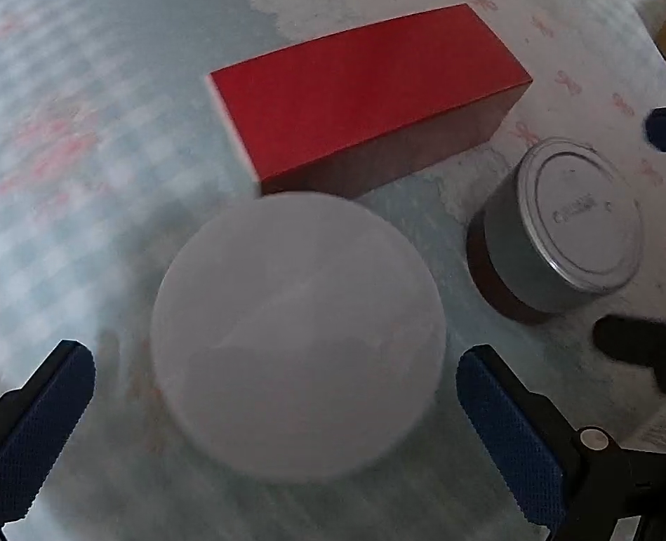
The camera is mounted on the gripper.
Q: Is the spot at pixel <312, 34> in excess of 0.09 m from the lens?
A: Yes
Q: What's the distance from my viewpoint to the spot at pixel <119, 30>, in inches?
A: 6.4 in, roughly.
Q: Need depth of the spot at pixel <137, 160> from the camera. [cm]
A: The camera is 14.4 cm from the spot at pixel <137, 160>.
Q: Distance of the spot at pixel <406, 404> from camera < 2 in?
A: No
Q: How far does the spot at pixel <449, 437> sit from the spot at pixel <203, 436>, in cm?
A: Estimated: 7.8 cm.
